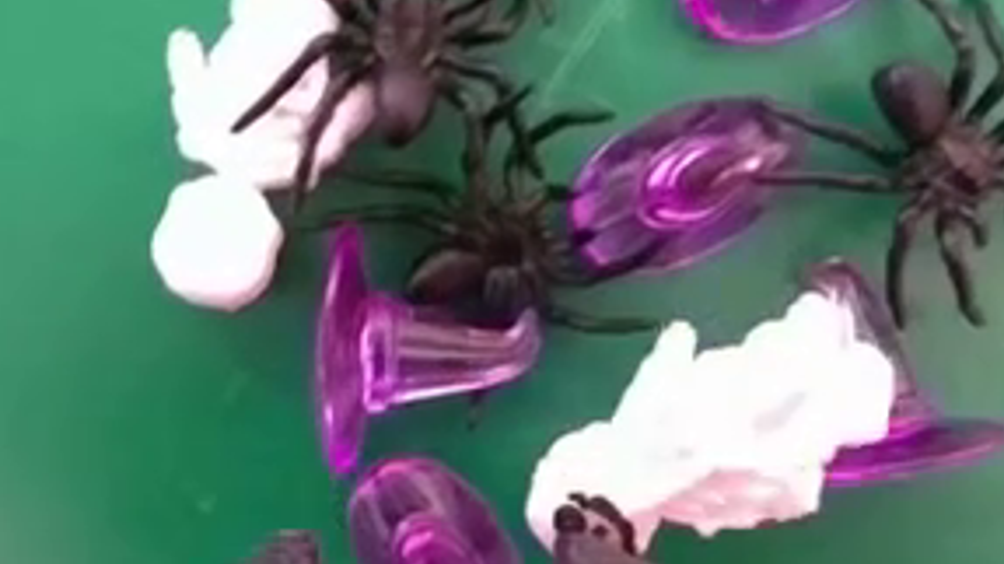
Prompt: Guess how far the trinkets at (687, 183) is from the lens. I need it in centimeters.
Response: Approximately 11.1 cm

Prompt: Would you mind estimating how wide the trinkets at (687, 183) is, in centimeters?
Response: Approximately 1.4 cm

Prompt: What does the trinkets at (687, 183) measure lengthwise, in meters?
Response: Approximately 0.025 m

